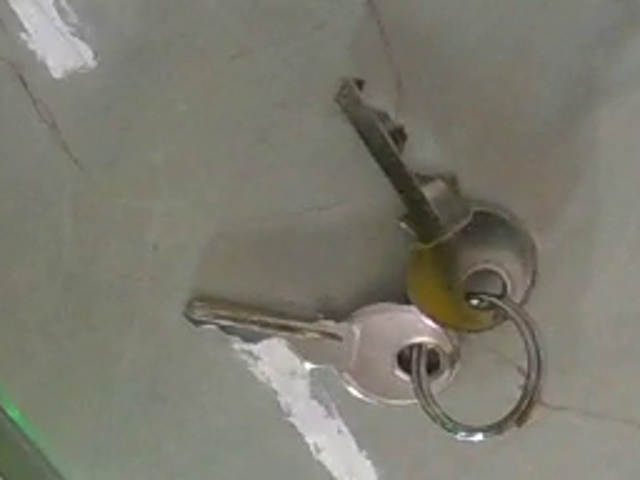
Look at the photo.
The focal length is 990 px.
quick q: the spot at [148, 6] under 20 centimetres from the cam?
yes
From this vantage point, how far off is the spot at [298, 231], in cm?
10.6
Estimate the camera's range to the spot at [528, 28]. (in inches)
3.8
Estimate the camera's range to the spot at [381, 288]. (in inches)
4.3
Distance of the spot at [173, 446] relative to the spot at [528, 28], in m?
0.063
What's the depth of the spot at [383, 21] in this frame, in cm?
9.7
